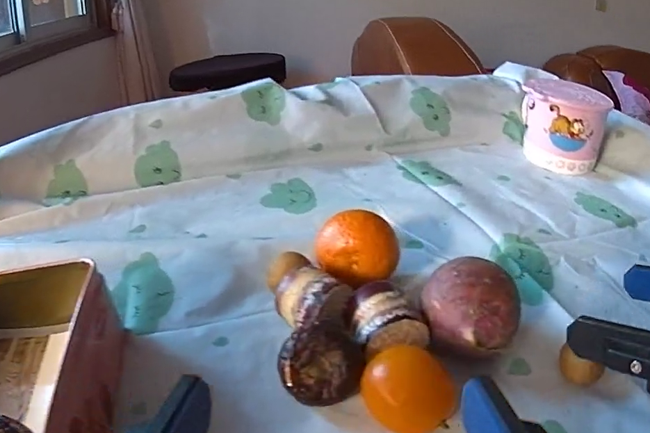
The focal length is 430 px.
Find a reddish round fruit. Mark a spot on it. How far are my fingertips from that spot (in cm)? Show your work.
Where the fingertips would meet: at (333, 382), depth ≈ 13.1 cm
Reddish round fruit: at (470, 307), depth ≈ 17.5 cm
Ahead = object depth − fingertip depth = 17.5 − 13.1 = 4.4 cm
Right of the fingertips ≈ 5.8 cm
Down from the fingertips ≈ -1.9 cm
Total distance = √(ahead² + right² + down²) = √(4.4² + 5.8² + (-1.9)²) = 7.5 cm
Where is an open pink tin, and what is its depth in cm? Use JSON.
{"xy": [97, 324], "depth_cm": 17.4}
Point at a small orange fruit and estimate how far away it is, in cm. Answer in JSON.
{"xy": [407, 387], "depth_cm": 15.4}
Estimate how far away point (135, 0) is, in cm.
172.3
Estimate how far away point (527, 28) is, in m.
2.09
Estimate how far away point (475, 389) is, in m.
0.10
